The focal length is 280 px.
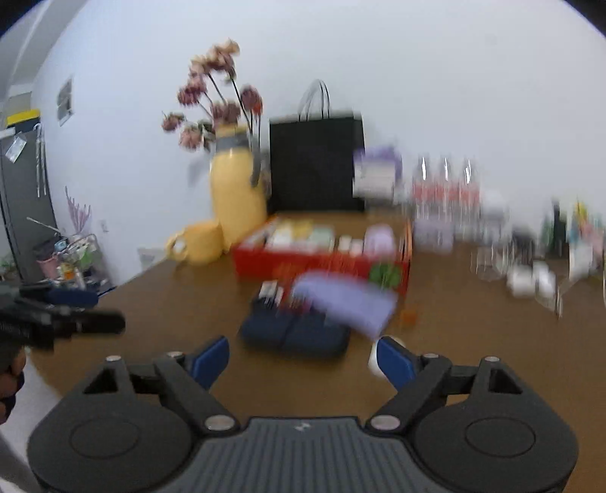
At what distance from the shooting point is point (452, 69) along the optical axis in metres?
0.517

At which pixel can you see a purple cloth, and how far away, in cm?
(349, 303), 38.8 cm

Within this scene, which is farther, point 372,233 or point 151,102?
point 151,102

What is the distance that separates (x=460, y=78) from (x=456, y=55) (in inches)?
2.77

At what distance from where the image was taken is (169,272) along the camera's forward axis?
611mm

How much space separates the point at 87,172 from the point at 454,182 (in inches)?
77.15

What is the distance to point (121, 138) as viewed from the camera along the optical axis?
1.078 meters

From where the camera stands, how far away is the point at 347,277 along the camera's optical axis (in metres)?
0.471

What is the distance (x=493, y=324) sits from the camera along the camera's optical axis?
34.5 centimetres

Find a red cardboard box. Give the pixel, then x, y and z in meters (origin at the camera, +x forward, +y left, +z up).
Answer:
(322,266), at (0.476, -0.030, 0.011)

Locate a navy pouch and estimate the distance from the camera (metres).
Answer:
(295, 334), 0.338 metres

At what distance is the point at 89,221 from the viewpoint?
1508 millimetres

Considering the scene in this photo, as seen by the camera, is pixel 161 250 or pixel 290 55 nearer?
pixel 290 55

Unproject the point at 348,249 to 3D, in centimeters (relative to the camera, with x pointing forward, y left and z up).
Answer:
(62.7, -9.7, 5.2)

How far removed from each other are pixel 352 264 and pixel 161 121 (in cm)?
103.7

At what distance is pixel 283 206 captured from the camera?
0.774 m

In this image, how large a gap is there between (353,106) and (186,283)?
2.055 ft

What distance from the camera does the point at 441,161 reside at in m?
0.642

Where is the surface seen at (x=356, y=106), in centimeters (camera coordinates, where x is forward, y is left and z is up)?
(67.1, -14.3, 45.5)

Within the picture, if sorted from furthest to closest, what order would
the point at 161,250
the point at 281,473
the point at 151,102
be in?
the point at 161,250 > the point at 151,102 > the point at 281,473
